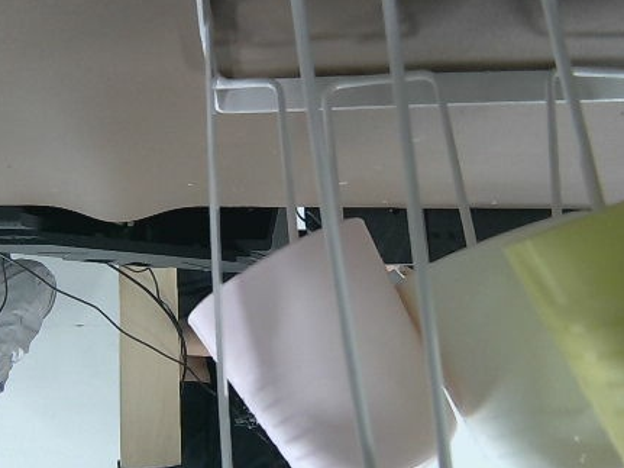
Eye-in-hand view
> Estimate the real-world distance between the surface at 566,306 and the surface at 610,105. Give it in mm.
around 223 millimetres
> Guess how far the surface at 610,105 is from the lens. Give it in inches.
around 13.3 inches
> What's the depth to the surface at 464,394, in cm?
around 23.4 centimetres
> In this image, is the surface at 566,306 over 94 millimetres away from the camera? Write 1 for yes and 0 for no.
1
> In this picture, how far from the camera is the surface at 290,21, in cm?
around 22.9 centimetres
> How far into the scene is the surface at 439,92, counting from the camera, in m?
around 0.279 metres
